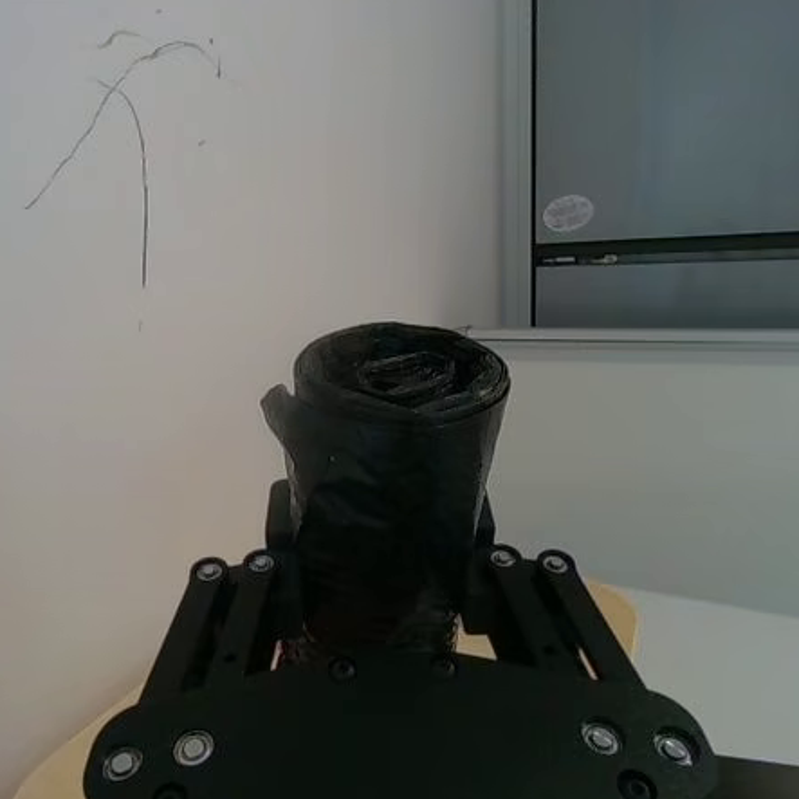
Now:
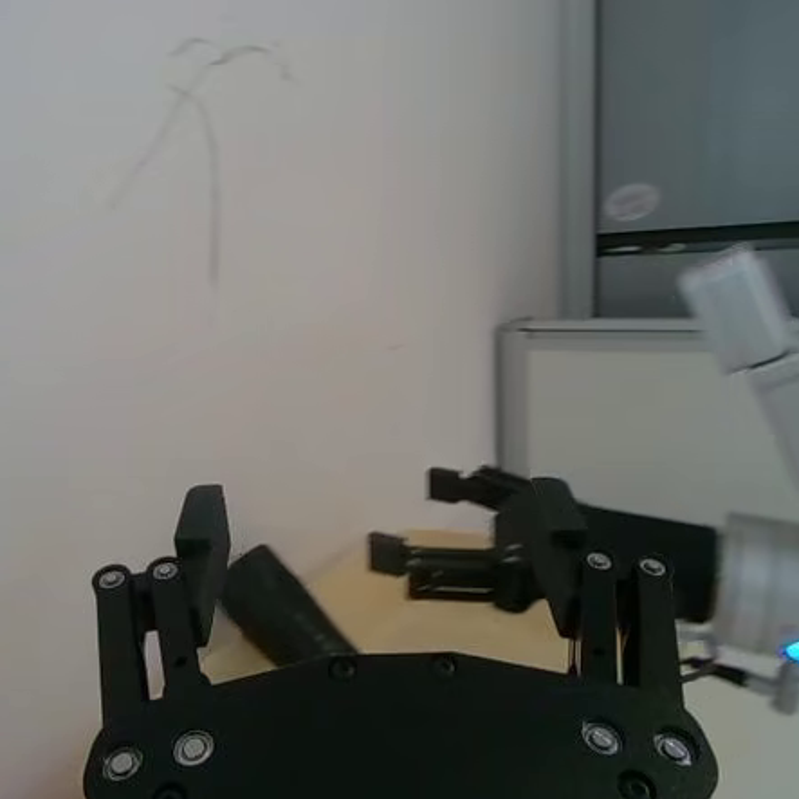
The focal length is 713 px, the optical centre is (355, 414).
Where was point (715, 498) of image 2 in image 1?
[649, 505]
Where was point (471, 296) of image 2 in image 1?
[411, 305]
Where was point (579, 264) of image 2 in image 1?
[517, 274]
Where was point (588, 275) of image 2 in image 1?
[526, 285]
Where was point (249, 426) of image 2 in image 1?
[182, 440]
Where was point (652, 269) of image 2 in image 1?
[587, 280]
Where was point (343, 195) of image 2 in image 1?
[281, 200]
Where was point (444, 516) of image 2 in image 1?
hidden
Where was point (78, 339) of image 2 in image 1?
out of view
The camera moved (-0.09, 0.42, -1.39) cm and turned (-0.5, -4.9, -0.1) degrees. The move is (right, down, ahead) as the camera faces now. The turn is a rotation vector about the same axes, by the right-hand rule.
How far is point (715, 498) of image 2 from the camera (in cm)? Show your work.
Same point in image 1: (649, 505)
Lens distortion: small
With the camera's turn undone = (649, 505) rotated by (0.5, 4.9, 0.1) degrees = (723, 503)
Parallax in x = 723 - 715 = 8 px, too small to triangulate
Estimated depth ~ 79.6 cm
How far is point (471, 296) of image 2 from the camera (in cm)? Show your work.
Same point in image 1: (411, 305)
Lens distortion: small
With the camera's turn undone = (411, 305) rotated by (0.5, 4.9, 0.1) degrees = (473, 298)
Parallax in x = 473 - 471 = 2 px, too small to triangulate
Estimated depth ~ 77.4 cm
